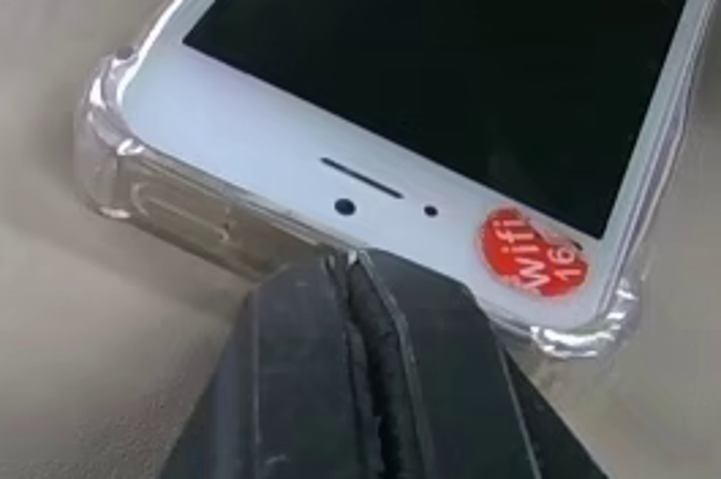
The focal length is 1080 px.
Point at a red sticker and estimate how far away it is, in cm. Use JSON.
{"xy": [529, 249], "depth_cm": 10.8}
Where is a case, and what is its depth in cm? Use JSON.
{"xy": [126, 175], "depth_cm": 10.6}
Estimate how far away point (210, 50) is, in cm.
11.5
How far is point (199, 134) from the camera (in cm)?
10.8
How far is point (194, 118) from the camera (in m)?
0.109
